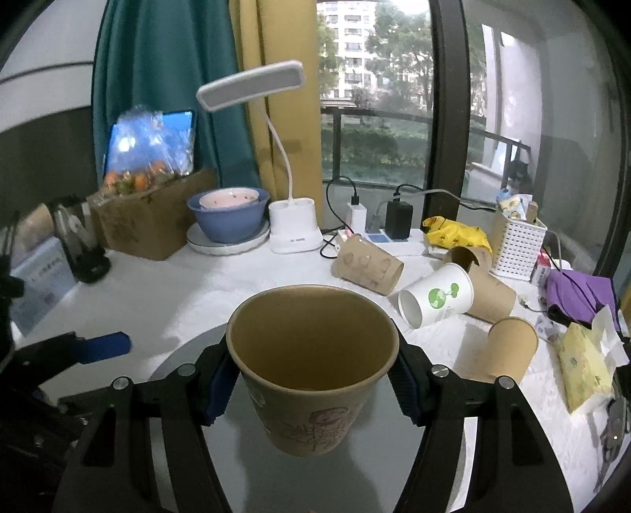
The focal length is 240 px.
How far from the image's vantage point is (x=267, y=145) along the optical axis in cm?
43.4

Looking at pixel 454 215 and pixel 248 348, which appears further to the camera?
pixel 454 215

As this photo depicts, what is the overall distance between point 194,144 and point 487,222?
0.700 m

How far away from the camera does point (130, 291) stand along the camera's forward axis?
31.6cm

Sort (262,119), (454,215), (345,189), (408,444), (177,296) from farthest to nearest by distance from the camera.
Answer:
(345,189)
(454,215)
(262,119)
(177,296)
(408,444)

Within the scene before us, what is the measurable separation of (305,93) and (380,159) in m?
0.255

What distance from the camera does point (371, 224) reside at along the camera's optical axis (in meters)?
0.456

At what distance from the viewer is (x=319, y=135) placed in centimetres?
41.6

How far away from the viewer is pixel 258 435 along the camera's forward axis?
0.533 feet

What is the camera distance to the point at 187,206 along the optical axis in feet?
1.477

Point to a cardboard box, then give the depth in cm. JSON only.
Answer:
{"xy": [150, 225], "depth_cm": 36.0}

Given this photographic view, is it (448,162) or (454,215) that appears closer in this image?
(448,162)

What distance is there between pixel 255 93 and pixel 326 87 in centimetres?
28.2

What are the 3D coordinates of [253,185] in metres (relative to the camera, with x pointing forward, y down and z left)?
(0.505, -0.155, 0.136)

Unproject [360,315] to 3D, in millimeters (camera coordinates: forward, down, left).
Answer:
(117, 29, -22)

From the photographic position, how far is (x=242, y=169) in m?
0.488

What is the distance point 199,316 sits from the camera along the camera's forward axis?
0.290 m

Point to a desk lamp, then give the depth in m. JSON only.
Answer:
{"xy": [294, 233], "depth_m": 0.473}

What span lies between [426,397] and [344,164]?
22.39 inches
